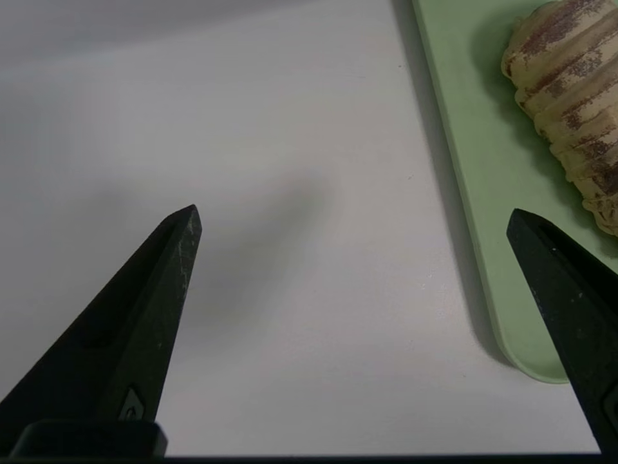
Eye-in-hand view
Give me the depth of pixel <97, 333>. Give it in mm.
The estimated depth of pixel <97, 333> from the camera is 77 millimeters.
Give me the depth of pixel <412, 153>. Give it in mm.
The estimated depth of pixel <412, 153> from the camera is 215 millimeters.
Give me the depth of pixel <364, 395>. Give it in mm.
The estimated depth of pixel <364, 395> from the camera is 210 millimeters.
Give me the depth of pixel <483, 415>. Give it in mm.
The estimated depth of pixel <483, 415> from the camera is 215 millimeters.
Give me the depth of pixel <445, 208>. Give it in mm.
The estimated depth of pixel <445, 208> from the camera is 215 millimeters.
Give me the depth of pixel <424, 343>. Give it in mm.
The estimated depth of pixel <424, 343> from the camera is 213 millimeters.
